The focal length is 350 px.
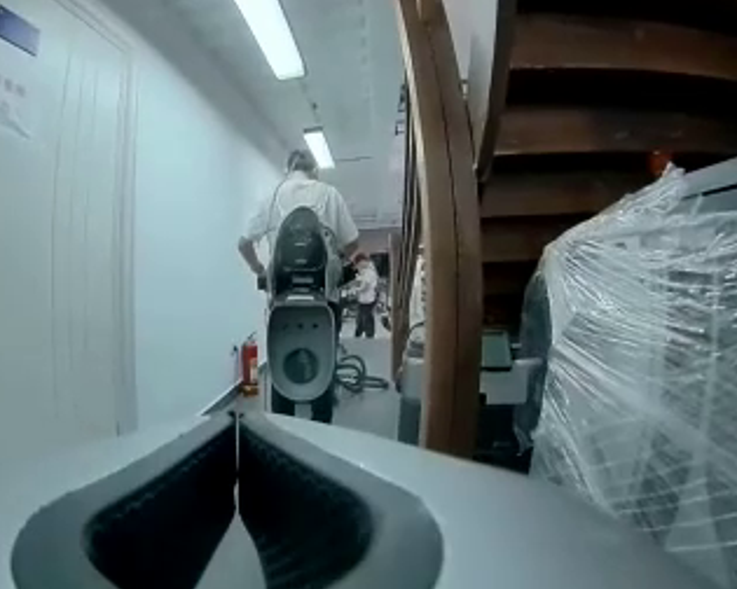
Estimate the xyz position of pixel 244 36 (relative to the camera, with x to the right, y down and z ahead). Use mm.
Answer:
(-821, -1990, 2150)

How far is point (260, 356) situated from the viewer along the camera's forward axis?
3495 mm

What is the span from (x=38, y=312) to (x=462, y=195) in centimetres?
158.3

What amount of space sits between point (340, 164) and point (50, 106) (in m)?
4.31

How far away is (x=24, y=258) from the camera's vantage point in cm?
82.6

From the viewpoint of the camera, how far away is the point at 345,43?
8.231 ft

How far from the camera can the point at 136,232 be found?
4.885ft

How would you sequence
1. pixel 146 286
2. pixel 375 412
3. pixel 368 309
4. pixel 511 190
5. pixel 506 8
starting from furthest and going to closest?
pixel 368 309
pixel 375 412
pixel 146 286
pixel 511 190
pixel 506 8

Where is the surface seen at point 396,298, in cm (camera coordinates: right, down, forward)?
(27.0, 3.5, 355.9)

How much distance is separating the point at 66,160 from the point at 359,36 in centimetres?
244.3

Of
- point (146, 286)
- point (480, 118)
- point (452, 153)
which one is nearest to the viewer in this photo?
point (480, 118)

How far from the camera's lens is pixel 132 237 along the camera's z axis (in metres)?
1.42

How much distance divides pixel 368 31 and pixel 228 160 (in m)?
1.54

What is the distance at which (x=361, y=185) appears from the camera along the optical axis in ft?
16.54

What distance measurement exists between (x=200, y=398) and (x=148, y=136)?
1818 millimetres

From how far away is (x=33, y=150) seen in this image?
804 mm

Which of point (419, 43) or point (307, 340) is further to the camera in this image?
point (307, 340)

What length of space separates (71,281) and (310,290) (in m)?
1.20

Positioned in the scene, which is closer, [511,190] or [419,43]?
[419,43]

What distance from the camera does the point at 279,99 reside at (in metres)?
3.27

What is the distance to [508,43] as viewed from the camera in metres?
0.85

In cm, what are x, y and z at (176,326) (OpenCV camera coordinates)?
(-114.0, 22.7, 193.8)

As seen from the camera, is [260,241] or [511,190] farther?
[260,241]
